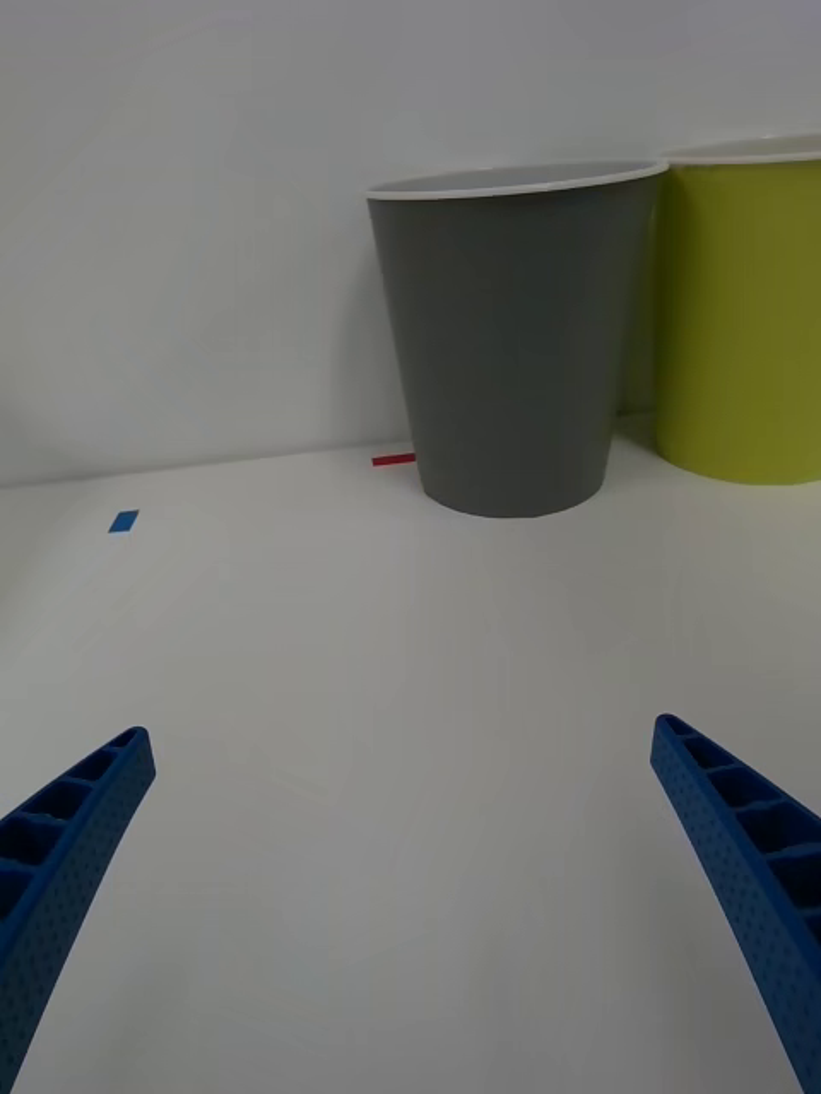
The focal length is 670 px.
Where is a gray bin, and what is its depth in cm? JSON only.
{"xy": [512, 329], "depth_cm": 42.9}
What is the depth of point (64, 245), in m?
0.549
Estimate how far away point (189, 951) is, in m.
0.251
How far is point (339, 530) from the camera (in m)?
0.527
